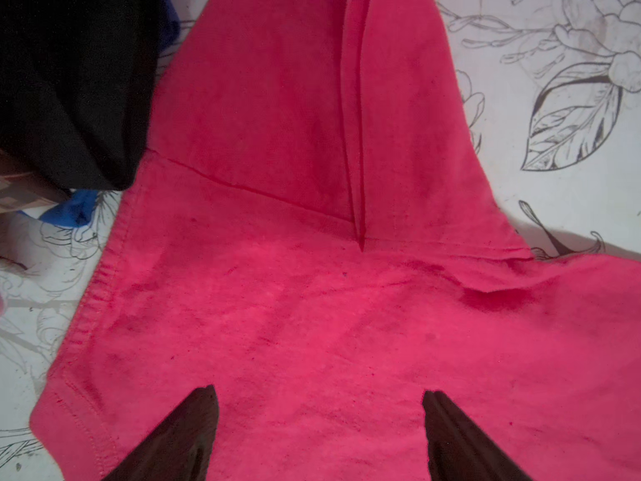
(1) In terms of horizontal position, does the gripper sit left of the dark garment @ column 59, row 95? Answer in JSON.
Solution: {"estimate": false}
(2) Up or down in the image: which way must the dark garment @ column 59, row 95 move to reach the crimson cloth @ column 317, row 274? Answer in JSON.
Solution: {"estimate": "down"}
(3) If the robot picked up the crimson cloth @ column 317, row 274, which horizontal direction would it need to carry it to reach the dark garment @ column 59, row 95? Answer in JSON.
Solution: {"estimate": "left"}
